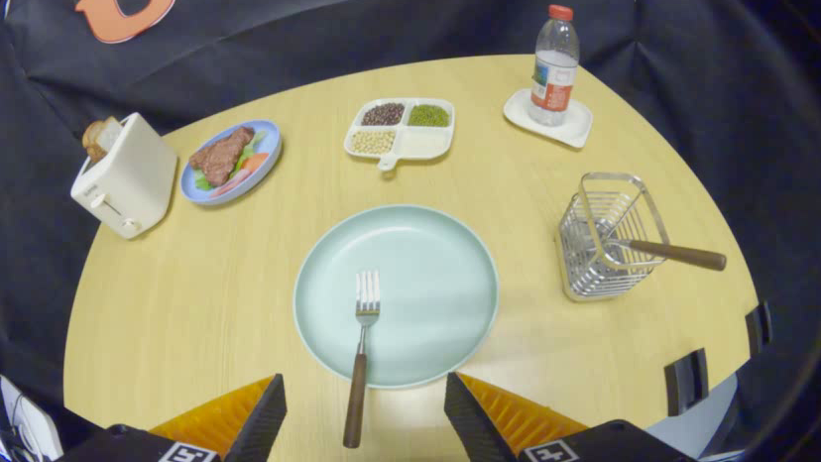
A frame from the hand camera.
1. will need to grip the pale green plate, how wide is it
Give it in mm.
200 millimetres
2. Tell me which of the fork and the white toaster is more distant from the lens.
the white toaster
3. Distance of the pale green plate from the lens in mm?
311 millimetres
